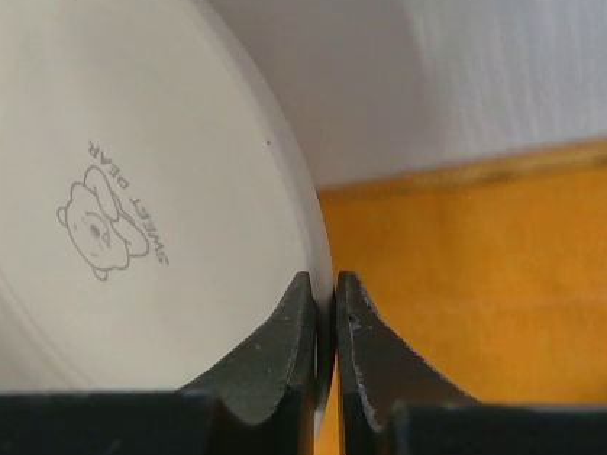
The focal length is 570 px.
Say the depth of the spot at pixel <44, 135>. Approx. 19.4 centimeters
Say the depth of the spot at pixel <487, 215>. Approx. 18.0 centimeters
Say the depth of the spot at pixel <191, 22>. Approx. 14.4 centimeters
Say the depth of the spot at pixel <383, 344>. Approx. 9.5 centimeters
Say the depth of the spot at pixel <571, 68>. Approx. 15.2 centimeters
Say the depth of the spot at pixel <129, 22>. Approx. 15.5 centimeters
